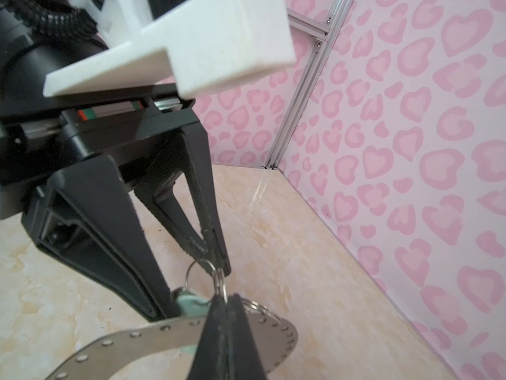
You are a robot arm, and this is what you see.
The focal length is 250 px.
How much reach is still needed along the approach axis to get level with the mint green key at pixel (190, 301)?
About 1.1 cm.
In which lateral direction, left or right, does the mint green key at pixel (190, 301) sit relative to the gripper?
Left.
